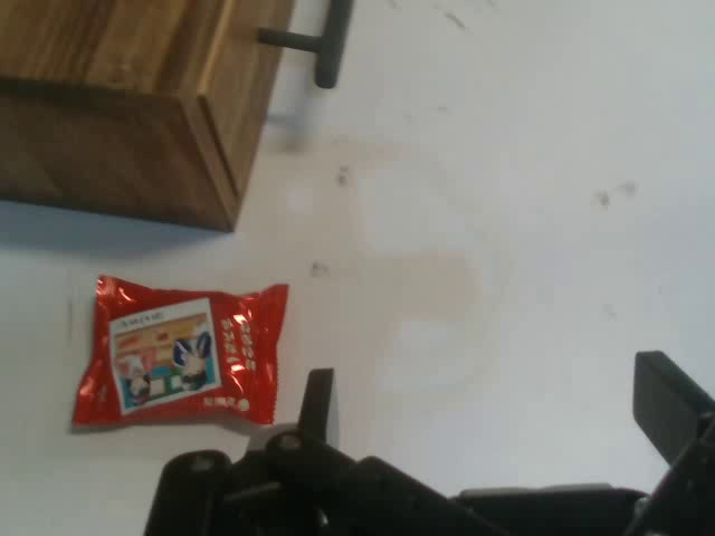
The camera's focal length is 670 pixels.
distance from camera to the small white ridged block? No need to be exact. I'd need a view that shows the small white ridged block, and this one doesn't.
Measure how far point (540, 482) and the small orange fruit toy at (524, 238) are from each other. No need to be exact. I can't see the small orange fruit toy here.
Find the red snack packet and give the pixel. (178, 355)
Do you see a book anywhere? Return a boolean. false
